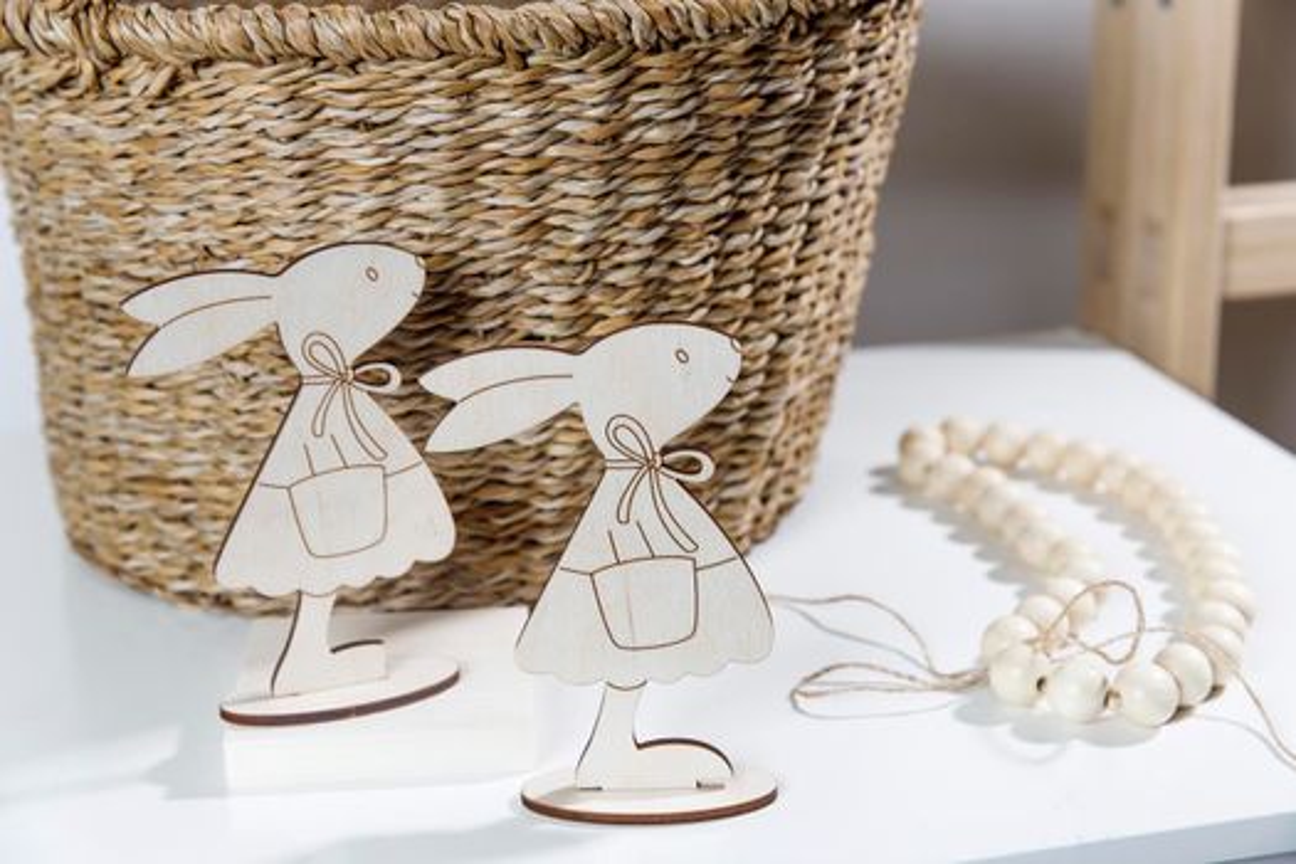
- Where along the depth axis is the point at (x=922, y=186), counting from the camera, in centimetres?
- 185.3 cm
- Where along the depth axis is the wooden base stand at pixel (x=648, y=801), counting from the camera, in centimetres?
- 121.1 cm
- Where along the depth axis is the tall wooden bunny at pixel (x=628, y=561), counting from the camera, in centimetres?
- 119.5 cm
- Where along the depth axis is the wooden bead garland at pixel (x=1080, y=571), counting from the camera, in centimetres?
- 139.0 cm
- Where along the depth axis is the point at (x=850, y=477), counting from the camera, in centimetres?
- 154.9 cm
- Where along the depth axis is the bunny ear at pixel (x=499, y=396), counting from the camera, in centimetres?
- 120.5 cm
